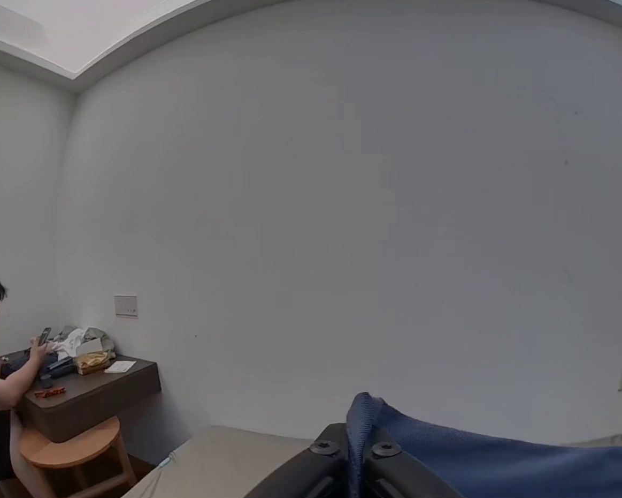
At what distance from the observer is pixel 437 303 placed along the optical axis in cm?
87.9

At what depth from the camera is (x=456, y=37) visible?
0.901 m

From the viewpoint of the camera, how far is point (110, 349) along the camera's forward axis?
123.2 centimetres

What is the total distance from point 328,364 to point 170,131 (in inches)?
45.86

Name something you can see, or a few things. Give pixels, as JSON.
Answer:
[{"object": "blue cloth", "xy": [598, 491]}, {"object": "dark desk", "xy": [92, 392]}, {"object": "round stool", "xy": [75, 447]}]

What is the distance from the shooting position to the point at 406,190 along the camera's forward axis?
0.926 m

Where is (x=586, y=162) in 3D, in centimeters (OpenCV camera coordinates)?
(93.2, -35.1, 73.9)

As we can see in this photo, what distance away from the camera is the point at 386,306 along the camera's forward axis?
3.033 ft

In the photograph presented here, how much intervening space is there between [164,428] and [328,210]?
1.262m

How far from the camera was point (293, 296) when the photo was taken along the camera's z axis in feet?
3.339

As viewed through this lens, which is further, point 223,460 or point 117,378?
point 117,378

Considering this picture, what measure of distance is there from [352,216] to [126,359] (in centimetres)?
121.0

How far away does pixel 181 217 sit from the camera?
117.2 cm

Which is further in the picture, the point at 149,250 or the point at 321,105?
the point at 149,250

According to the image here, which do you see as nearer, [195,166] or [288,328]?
[288,328]

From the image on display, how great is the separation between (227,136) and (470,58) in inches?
37.47

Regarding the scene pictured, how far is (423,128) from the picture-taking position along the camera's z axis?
920 millimetres

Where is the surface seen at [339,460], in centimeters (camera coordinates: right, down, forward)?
(0.7, 6.3, 7.5)
